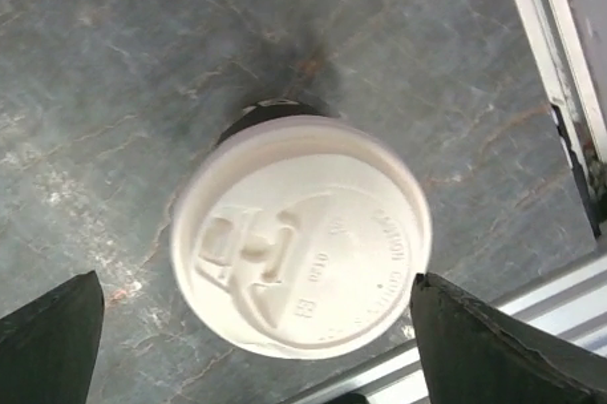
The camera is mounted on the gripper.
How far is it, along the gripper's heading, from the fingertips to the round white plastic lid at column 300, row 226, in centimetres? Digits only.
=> 3.4
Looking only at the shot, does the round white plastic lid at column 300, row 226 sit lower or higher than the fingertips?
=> higher
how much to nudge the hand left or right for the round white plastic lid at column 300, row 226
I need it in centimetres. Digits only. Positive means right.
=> 1.4
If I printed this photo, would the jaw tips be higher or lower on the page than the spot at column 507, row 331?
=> higher
